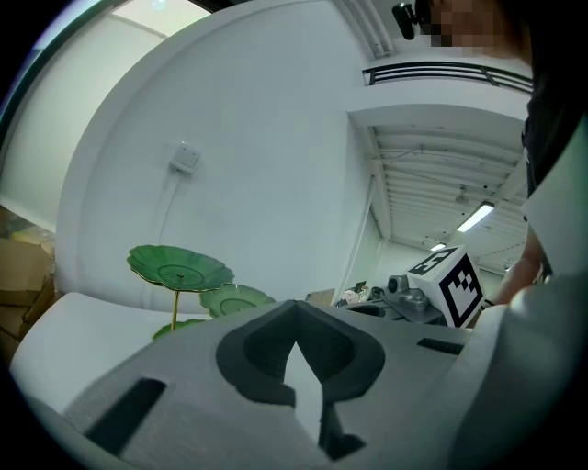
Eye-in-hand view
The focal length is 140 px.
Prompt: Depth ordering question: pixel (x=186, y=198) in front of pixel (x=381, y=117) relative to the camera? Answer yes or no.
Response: yes

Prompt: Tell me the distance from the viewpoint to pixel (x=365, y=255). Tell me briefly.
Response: I'd say 314 cm.

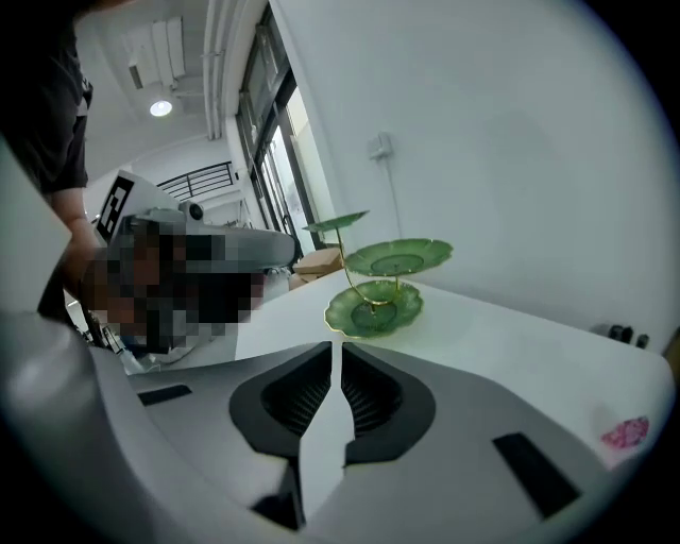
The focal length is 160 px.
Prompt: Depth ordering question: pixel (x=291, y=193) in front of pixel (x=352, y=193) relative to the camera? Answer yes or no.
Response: no

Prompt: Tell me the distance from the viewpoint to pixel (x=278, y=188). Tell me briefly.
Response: I'd say 230 cm.

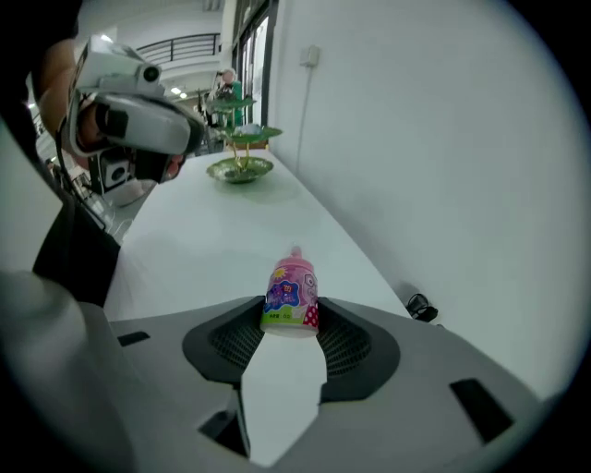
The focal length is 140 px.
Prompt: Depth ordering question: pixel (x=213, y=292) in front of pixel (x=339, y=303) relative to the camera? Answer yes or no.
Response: no

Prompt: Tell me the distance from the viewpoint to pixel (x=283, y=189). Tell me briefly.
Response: I'd say 47 cm.

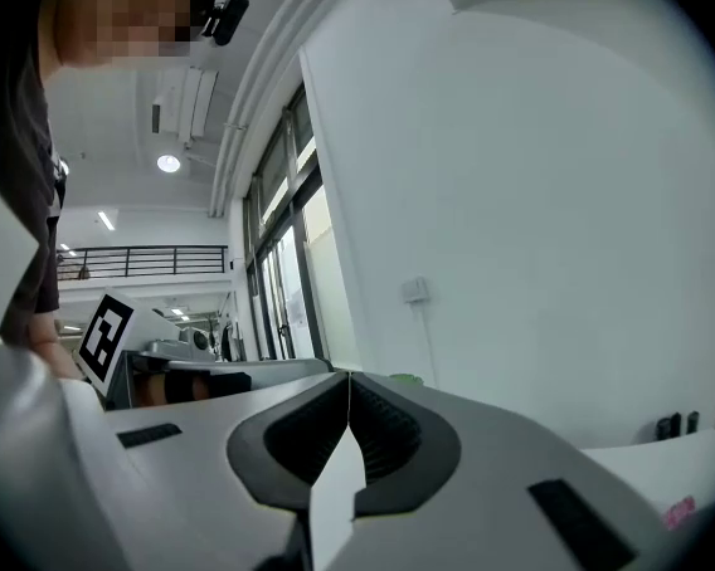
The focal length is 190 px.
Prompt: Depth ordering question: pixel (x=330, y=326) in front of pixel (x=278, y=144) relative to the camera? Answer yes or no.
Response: yes

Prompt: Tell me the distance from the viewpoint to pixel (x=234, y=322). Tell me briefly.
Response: I'd say 356 cm.

